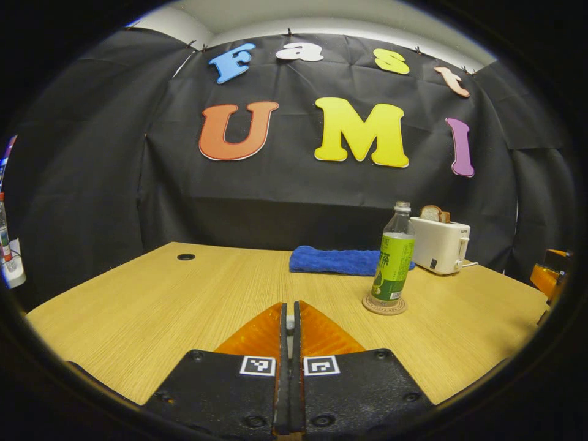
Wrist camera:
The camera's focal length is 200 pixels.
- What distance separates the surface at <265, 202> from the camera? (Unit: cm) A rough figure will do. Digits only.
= 66
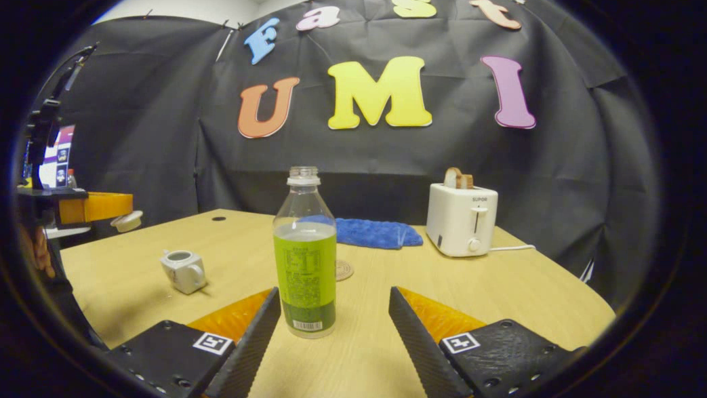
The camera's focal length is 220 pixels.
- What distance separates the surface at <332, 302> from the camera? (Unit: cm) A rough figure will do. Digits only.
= 20
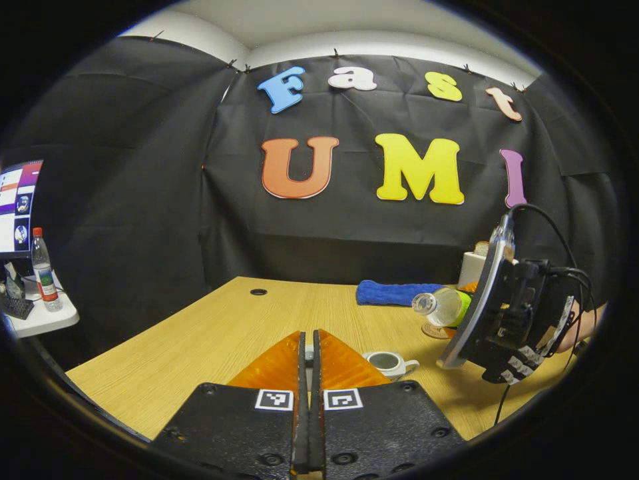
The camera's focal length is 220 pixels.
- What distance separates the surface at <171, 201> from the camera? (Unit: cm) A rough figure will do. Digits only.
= 68
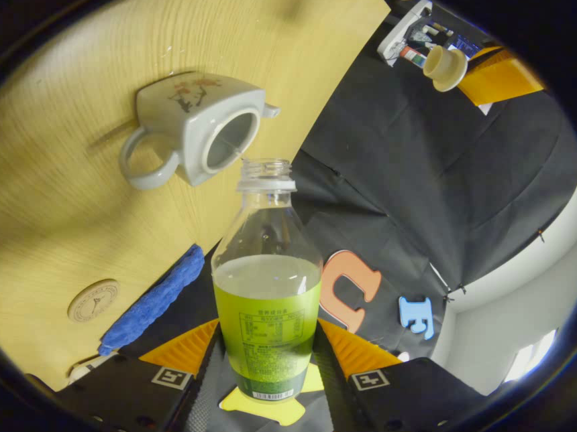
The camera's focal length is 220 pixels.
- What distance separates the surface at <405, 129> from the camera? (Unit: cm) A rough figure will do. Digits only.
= 76
